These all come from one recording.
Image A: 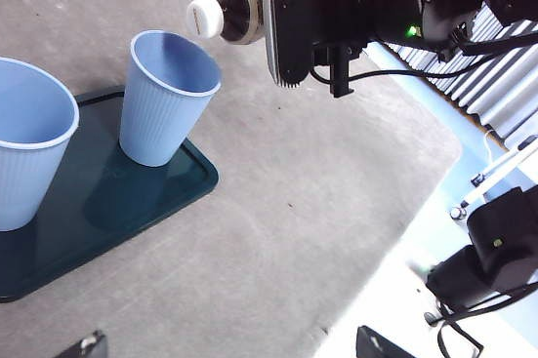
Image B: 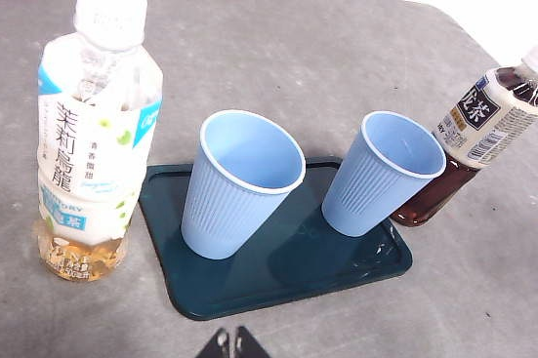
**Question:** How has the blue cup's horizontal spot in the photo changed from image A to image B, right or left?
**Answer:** right

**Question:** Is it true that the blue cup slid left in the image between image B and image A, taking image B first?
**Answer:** yes

